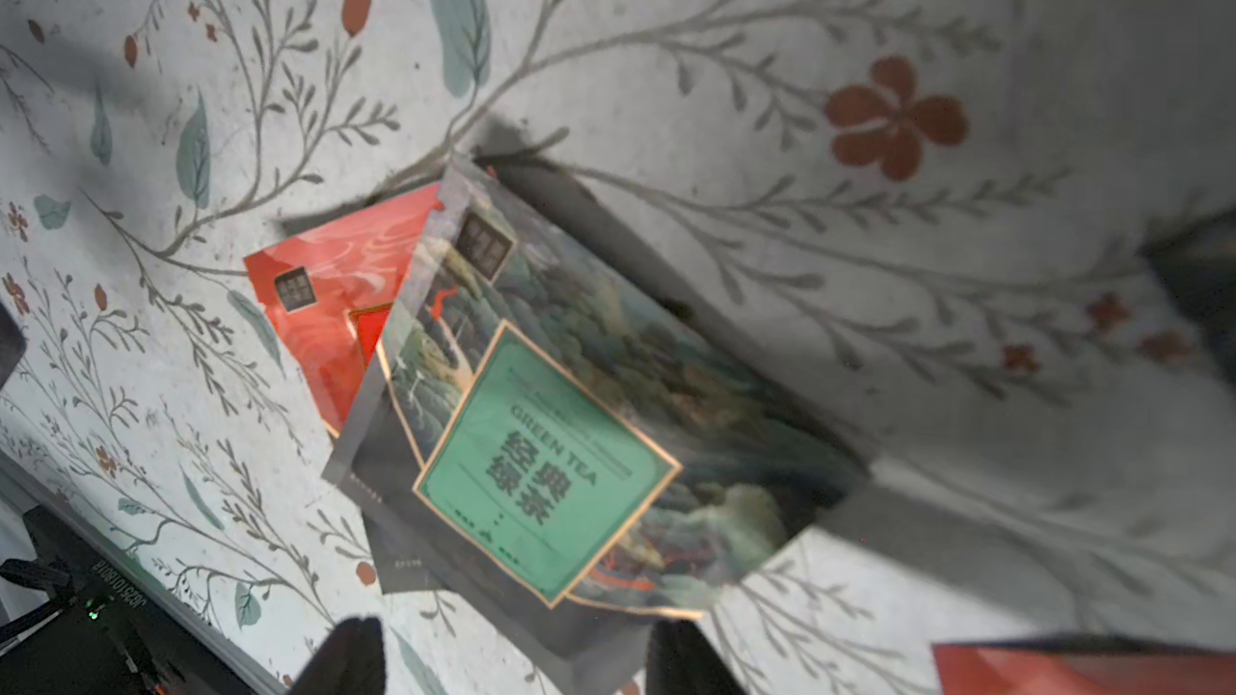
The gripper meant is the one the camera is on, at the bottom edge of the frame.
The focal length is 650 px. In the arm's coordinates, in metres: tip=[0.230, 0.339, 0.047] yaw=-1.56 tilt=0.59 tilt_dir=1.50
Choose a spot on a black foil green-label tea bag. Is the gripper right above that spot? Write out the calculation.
Black foil green-label tea bag: pixel (547, 466)
Going straight down, the gripper lands at: (614, 527)
Error right in the picture ≈ -0.014 m
Error up in the picture ≈ 0.008 m
Picture right, in the arm's axes = (cos(yaw), sin(yaw)) = (cos(-1.56), sin(-1.56)) = (0.011, -1.000)
Picture up, in the arm's axes = (-sin(yaw), cos(yaw)) = (1.000, 0.011)
Move = error right × picture right + error up × picture up = -0.014 × (0.011, -1.000) + 0.008 × (1.000, 0.011) = (0.008, 0.014) m
New position = tip + move = (0.230, 0.339) + (0.008, 0.014) = (0.238, 0.353) m
Distance to move = √(0.008² + 0.014²) = 0.016 m
Lined up (within 0.02 m)? 0.016 < 0.02, so yes
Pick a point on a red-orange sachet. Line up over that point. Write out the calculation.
Red-orange sachet: pixel (330, 307)
Going straight down, the gripper lands at: (614, 527)
Error right in the picture ≈ -0.074 m
Error up in the picture ≈ 0.021 m
Picture right, in the arm's axes = (cos(yaw), sin(yaw)) = (cos(-1.56), sin(-1.56)) = (0.011, -1.000)
Picture up, in the arm's axes = (-sin(yaw), cos(yaw)) = (1.000, 0.011)
Move = error right × picture right + error up × picture up = -0.074 × (0.011, -1.000) + 0.021 × (1.000, 0.011) = (0.020, 0.074) m
New position = tip + move = (0.230, 0.339) + (0.020, 0.074) = (0.250, 0.413) m
Distance to move = √(0.020² + 0.074²) = 0.077 m
Lined up already (within 0.02 m)? 0.077 ≥ 0.02, so no
